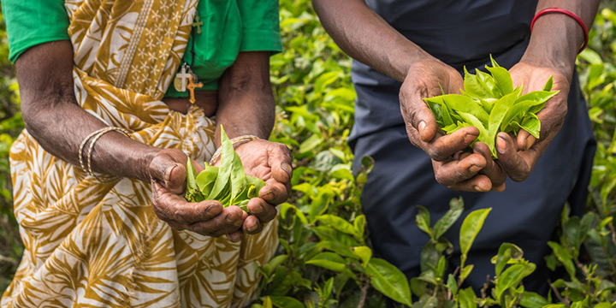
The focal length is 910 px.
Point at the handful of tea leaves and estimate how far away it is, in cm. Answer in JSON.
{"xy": [491, 106], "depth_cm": 102.1}
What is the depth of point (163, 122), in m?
1.18
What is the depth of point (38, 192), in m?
1.19
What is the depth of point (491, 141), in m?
0.99
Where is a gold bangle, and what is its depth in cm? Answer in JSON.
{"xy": [91, 147], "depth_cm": 108.8}
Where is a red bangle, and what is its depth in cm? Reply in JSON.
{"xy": [568, 14], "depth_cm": 118.2}
